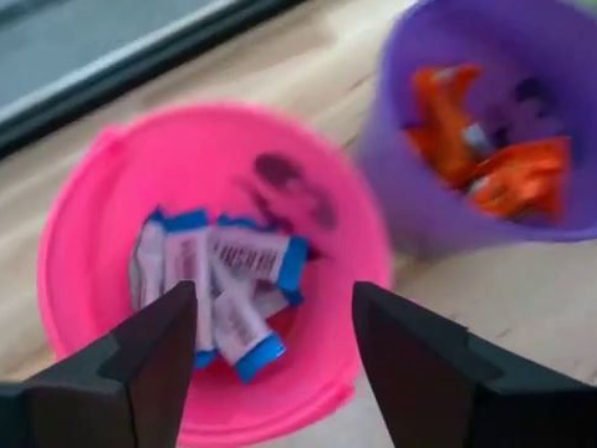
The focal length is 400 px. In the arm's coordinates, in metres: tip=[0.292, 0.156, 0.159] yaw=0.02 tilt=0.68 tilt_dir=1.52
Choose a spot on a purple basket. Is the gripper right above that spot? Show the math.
Purple basket: at (552, 88)
Going straight down, the gripper lands at: (249, 331)
Offset right in the image ≈ 0.188 m
Offset up in the image ≈ 0.141 m
Image right, in the arm's axes = (cos(yaw), sin(yaw)) = (cos(0.02), sin(0.02)) = (1.000, 0.020)
Image up, in the arm's axes = (-sin(yaw), cos(yaw)) = (-0.020, 1.000)
Move = offset right × image right + offset up × image up = 0.188 × (1.000, 0.020) + 0.141 × (-0.020, 1.000) = (0.185, 0.145) m
New position = tip + move = (0.292, 0.156) + (0.185, 0.145) = (0.477, 0.301) m
Length of the move = √(0.185² + 0.145²) = 0.235 m
Lined up (within 0.02 m)? 0.235 ≥ 0.02, so no
